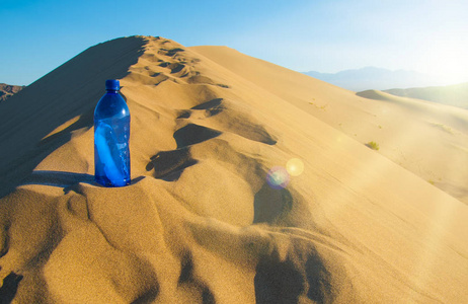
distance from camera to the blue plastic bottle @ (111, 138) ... 64.9 cm
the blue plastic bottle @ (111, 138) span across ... 7.0 cm
